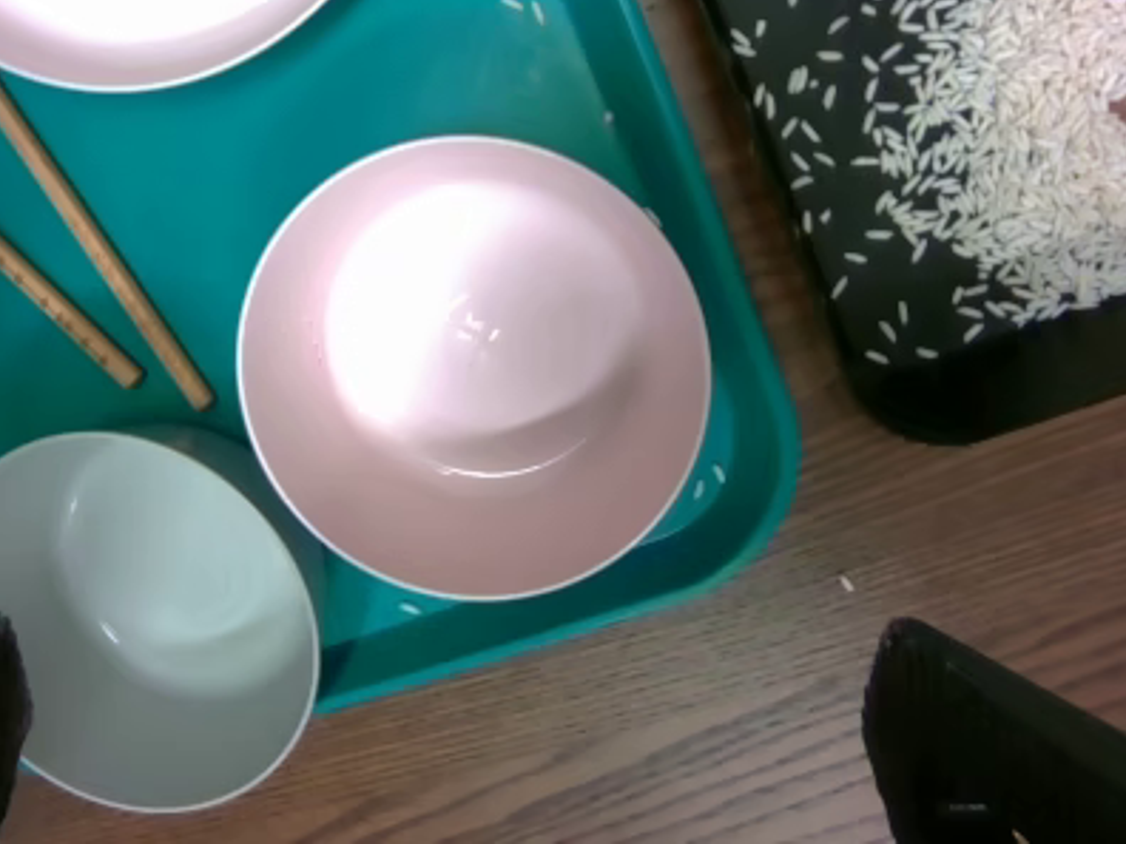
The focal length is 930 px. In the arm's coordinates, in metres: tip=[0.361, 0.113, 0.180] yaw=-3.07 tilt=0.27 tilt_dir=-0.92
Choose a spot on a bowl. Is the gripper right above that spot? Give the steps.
Bowl: pixel (470, 359)
Spot straight below the gripper: (540, 325)
Error right in the picture ≈ -0.020 m
Error up in the picture ≈ -0.012 m
Picture right, in the arm's axes = (cos(yaw), sin(yaw)) = (cos(-3.07), sin(-3.07)) = (-0.997, -0.072)
Picture up, in the arm's axes = (-sin(yaw), cos(yaw)) = (0.072, -0.997)
Move = error right × picture right + error up × picture up = -0.020 × (-0.997, -0.072) + (-0.012) × (0.072, -0.997) = (0.019, 0.013) m
Target = tip + move = (0.361, 0.113) + (0.019, 0.013) = (0.380, 0.126) m
Distance to move = √(0.019² + 0.013²) = 0.023 m
Lined up (within 0.02 m)? 0.023 ≥ 0.02, so no
